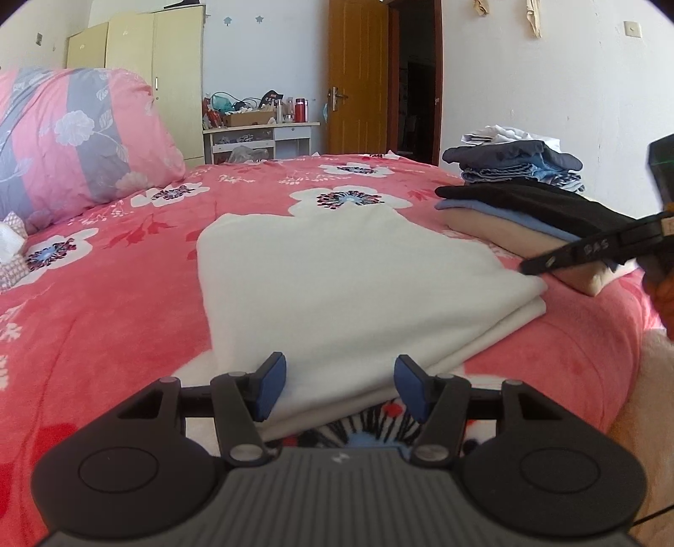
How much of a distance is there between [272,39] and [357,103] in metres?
0.933

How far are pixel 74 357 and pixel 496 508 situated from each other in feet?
0.903

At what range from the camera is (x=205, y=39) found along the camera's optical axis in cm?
173.5

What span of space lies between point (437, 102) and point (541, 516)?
96.41 inches

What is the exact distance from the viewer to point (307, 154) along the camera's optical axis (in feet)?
7.363

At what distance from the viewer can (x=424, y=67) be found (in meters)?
2.396

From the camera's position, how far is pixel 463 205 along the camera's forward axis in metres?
0.410

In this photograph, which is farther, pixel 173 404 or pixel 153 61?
pixel 153 61

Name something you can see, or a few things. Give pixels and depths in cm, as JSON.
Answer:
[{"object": "folded white garment", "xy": [350, 278], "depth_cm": 20.8}, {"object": "bed", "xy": [105, 316], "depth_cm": 23.3}]

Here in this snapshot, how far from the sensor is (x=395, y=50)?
2276 mm

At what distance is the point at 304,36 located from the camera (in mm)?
2009

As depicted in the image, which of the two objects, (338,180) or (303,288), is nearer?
(303,288)

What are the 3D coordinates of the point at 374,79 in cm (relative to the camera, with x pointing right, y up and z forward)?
(30.6, 180.5, 227.6)

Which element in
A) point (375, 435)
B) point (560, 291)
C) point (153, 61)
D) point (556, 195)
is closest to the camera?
point (375, 435)

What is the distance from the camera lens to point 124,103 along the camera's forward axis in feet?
1.991

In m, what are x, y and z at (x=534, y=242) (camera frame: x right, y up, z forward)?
(0.228, 0.053, 0.314)

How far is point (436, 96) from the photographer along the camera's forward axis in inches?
75.55

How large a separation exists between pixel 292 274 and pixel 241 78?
2567 millimetres
